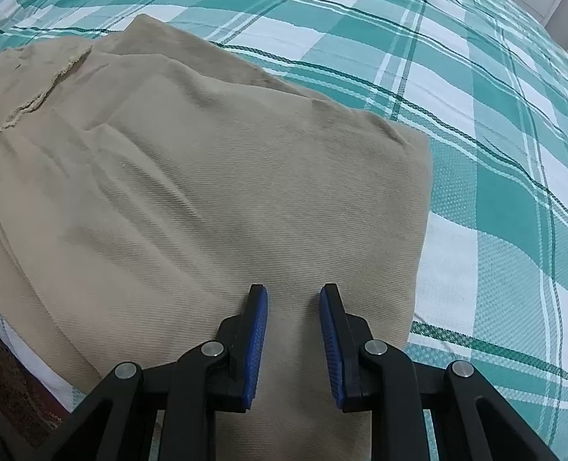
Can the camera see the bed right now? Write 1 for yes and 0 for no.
1
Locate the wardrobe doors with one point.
no wardrobe doors in this image
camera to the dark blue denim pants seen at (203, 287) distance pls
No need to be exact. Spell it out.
not visible
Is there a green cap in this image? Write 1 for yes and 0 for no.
0
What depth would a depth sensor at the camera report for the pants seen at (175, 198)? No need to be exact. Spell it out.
fourteen centimetres
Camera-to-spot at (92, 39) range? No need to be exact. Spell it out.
twenty-three centimetres
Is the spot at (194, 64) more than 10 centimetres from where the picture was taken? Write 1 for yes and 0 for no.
1
